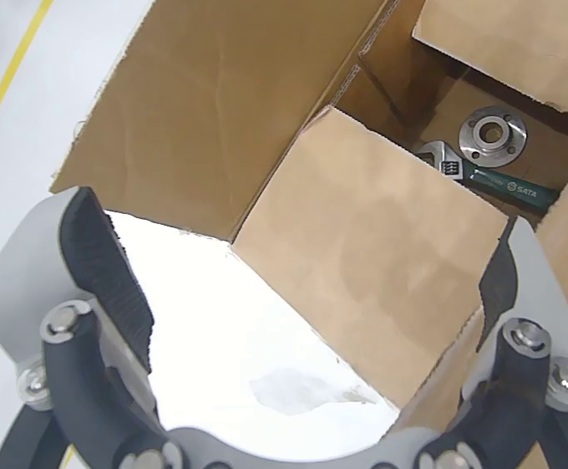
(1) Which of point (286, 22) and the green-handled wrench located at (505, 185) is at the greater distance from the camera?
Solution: green-handled wrench located at (505, 185)
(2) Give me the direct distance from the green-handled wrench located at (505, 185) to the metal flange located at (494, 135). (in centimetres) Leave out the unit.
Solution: 4.5
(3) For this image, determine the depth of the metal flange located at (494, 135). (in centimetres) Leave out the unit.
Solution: 33.2
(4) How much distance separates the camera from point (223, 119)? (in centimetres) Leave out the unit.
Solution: 24.2
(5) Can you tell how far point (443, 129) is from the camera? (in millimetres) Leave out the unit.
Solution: 363
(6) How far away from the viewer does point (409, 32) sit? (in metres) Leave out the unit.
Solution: 0.270
